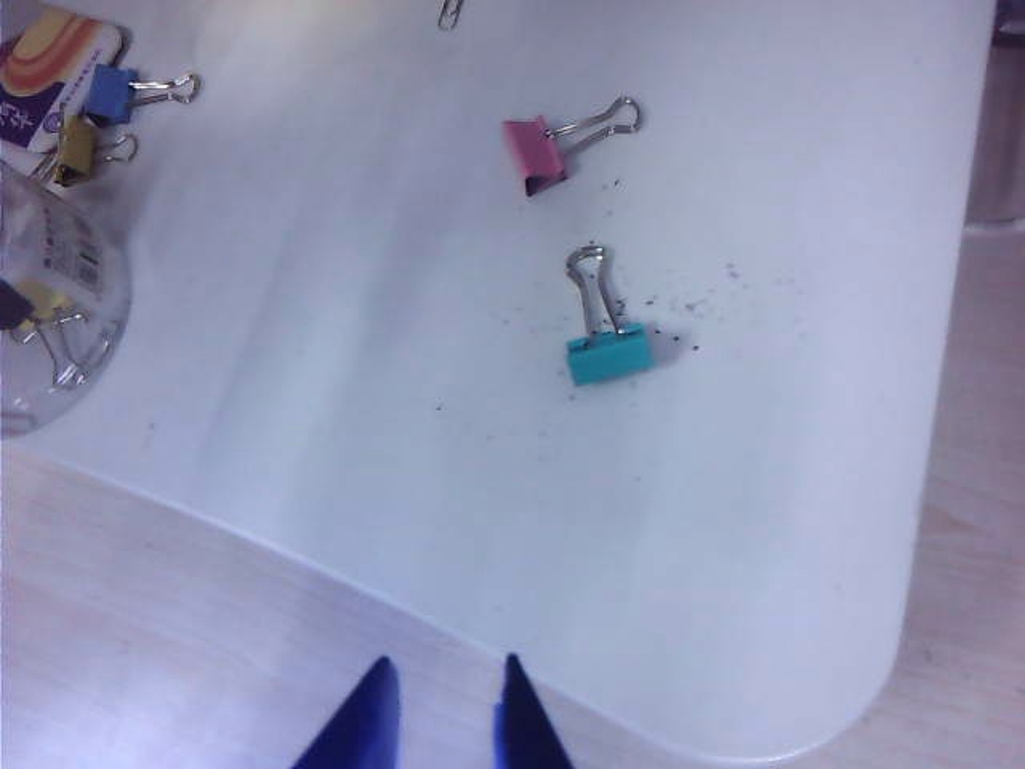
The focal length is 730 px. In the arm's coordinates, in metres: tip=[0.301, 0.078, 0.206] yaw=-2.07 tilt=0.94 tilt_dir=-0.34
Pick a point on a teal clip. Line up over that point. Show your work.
Teal clip: at (609, 354)
Where the gripper would land: (593, 670)
Gap right in the picture ≈ 0.011 m
Gap up in the picture ≈ 0.091 m
Picture right, in the arm's axes = (cos(yaw), sin(yaw)) = (cos(-2.07), sin(-2.07)) = (-0.479, -0.878)
Picture up, in the arm's axes = (-sin(yaw), cos(yaw)) = (0.878, -0.479)
Move = gap right · picture right + gap up · picture up = 0.011 · (-0.479, -0.878) + 0.091 · (0.878, -0.479) = (0.075, -0.053) m
New position = tip + move = (0.301, 0.078) + (0.075, -0.053) = (0.376, 0.025) m
Distance to move = √(0.075² + (-0.053)²) = 0.092 m
Lined up before moving (within 0.02 m)? 0.092 ≥ 0.02, so no
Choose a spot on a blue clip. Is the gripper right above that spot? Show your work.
Blue clip: at (111, 95)
Where the gripper would land: (593, 670)
Gap right in the picture ≈ -0.201 m
Gap up in the picture ≈ 0.228 m
Picture right, in the arm's axes = (cos(yaw), sin(yaw)) = (cos(-2.07), sin(-2.07)) = (-0.479, -0.878)
Picture up, in the arm's axes = (-sin(yaw), cos(yaw)) = (0.878, -0.479)
Move = gap right · picture right + gap up · picture up = -0.201 · (-0.479, -0.878) + 0.228 · (0.878, -0.479) = (0.296, 0.067) m
New position = tip + move = (0.301, 0.078) + (0.296, 0.067) = (0.597, 0.145) m
Distance to move = √(0.296² + 0.067²) = 0.303 m
Lined up (within 0.02 m)? 0.303 ≥ 0.02, so no
